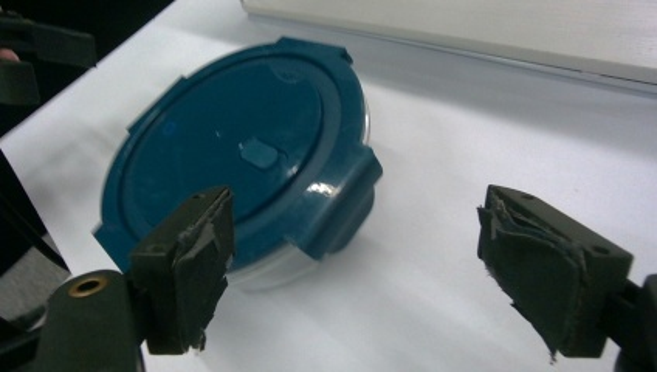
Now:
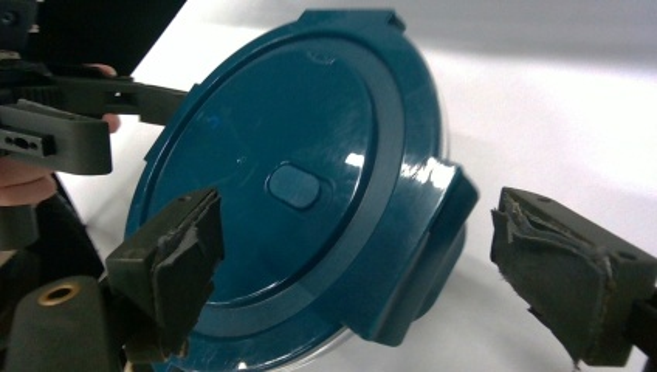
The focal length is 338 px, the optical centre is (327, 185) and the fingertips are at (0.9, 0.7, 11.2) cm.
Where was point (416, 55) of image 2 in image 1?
[356, 82]
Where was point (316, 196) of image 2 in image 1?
[275, 162]
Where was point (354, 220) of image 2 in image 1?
[299, 178]
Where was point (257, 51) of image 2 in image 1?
[239, 60]
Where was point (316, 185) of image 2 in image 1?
[276, 154]
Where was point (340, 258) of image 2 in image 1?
[286, 199]
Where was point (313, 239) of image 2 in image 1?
[269, 189]
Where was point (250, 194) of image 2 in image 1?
[224, 157]
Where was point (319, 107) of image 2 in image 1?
[282, 106]
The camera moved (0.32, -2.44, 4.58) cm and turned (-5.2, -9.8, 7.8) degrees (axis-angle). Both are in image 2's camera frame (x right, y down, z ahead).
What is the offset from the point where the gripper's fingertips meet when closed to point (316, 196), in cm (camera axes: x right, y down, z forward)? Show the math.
Match in image 1: (275, 162)
Lens distortion: small
Corrected for the turn = (275, 162) rotated by (5.2, 9.8, -7.8) degrees = (328, 135)
Parallax in y = 135 − 196 = -61 px
Pixels from centre = 135 − 185 = -50 px
Depth = (focal length × move down − pixels from centre × move ahead) ÷ parallax = (338 × (-2.44) − (-50) × 4.58) ÷ (-61) = (-824.72 − (-229)) ÷ (-61) = -595.72 ÷ (-61) = 9.8 cm
Right of the camera = (x − centre x) × depth ÷ focal length = (316 − 327) × 9.8 ÷ 338 = -0.3 cm
Down from the camera = (y − centre y) × depth ÷ focal length = (196 − 185) × 9.8 ÷ 338 = 0.3 cm
Offset = (right, down, depth) − fingertips = (-0.3, 0.3, 9.8) − (0.9, 0.7, 11.2) = (-1.2, -0.4, -1.4) cm
If I closed now, would that point be between the fingertips? yes
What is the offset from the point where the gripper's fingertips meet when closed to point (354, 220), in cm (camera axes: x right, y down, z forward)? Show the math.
Match in image 1: (299, 178)
Lens distortion: small
Corrected for the turn = (299, 178) rotated by (5.2, 9.8, -7.8) degrees = (354, 147)
Parallax in y = 147 − 220 = -73 px
Pixels from centre = 147 − 185 = -38 px
Depth = (focal length × move down − pixels from centre × move ahead) ÷ parallax = (338 × (-2.44) − (-38) × 4.58) ÷ (-73) = (-824.72 − (-174.04)) ÷ (-73) = -650.68 ÷ (-73) = 8.9 cm
Right of the camera = (x − centre x) × depth ÷ focal length = (354 − 327) × 8.9 ÷ 338 = 0.7 cm
Down from the camera = (y − centre y) × depth ÷ focal length = (220 − 185) × 8.9 ÷ 338 = 0.9 cm
Offset = (right, down, depth) − fingertips = (0.7, 0.9, 8.9) − (0.9, 0.7, 11.2) = (-0.2, 0.2, -2.3) cm
If I closed now, would that point be between the fingertips? yes
